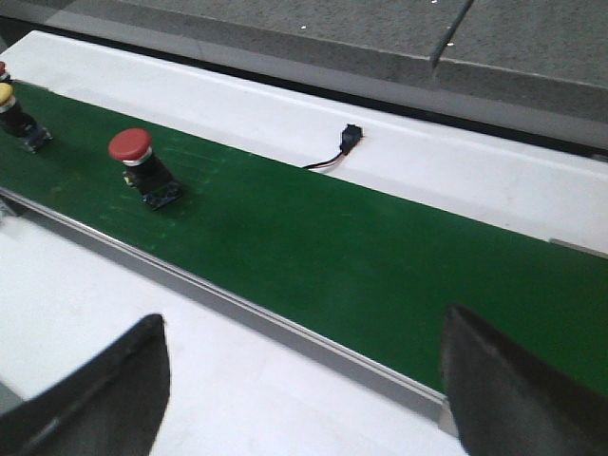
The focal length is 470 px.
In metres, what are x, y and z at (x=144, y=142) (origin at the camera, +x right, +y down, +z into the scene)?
(-0.138, -0.065, 0.416)

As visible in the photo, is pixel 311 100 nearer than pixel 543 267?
No

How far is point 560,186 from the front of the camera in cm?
48.1

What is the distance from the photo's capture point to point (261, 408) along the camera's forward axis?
397 millimetres

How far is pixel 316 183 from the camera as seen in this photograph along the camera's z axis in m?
0.448

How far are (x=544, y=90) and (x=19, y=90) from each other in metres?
0.642

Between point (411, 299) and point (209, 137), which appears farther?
point (209, 137)

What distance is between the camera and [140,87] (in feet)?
2.349

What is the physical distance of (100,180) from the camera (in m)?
0.503

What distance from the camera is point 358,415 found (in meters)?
0.379

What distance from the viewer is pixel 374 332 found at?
0.348 metres

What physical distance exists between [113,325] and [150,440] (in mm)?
406

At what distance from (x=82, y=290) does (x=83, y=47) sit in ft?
1.655

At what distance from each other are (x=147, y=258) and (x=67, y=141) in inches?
8.50

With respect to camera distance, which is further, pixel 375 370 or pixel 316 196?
pixel 316 196

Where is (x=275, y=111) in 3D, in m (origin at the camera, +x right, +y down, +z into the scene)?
(-0.035, -0.142, 0.631)

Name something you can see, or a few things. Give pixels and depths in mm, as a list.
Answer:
- red button [141,163]: 424 mm

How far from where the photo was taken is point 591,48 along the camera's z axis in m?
0.464
